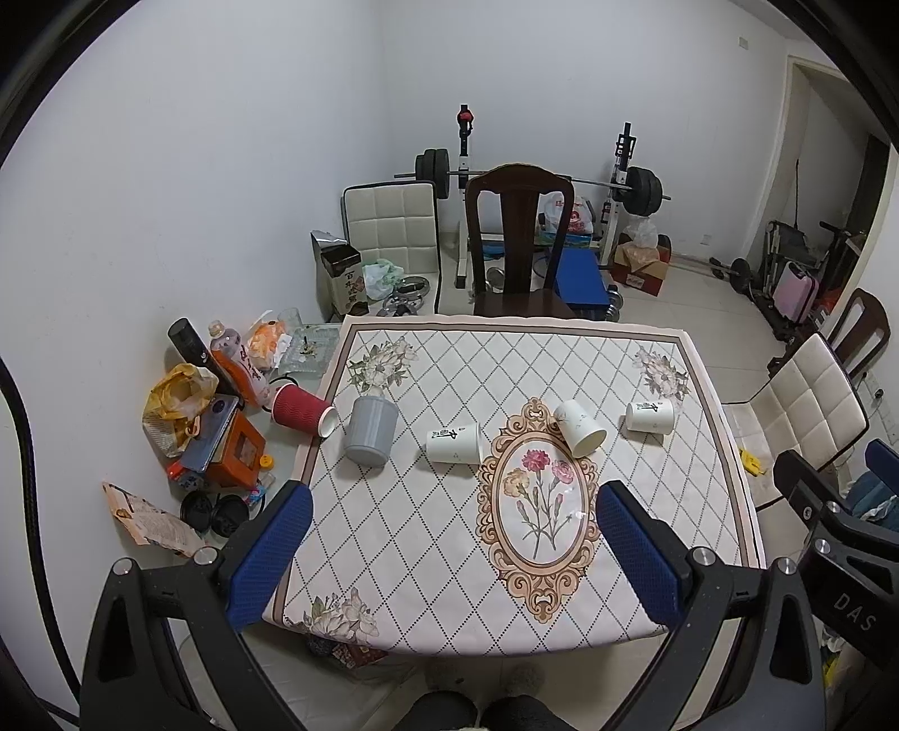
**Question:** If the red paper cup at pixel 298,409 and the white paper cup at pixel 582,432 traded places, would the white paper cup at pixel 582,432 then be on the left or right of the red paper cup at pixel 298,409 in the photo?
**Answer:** left

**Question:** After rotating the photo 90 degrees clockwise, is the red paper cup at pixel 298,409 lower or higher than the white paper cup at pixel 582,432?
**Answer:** higher

